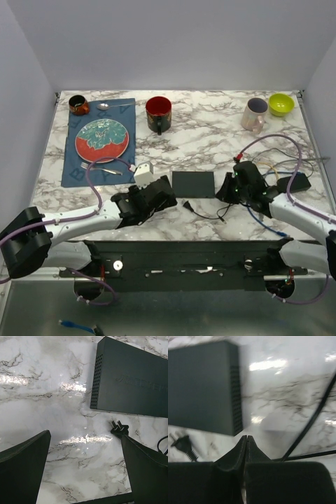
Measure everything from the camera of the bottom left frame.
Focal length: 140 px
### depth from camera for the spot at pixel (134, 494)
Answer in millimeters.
About 105 mm from the camera.

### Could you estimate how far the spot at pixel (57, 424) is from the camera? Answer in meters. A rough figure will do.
I'd estimate 0.20 m.

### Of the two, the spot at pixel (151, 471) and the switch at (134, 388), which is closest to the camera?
The spot at pixel (151, 471), it seems.

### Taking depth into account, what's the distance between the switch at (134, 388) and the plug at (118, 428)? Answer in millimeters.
Somewhere around 68 mm.

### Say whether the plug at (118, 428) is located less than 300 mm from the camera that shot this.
yes

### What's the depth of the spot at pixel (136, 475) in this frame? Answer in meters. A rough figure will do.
Roughly 0.10 m.

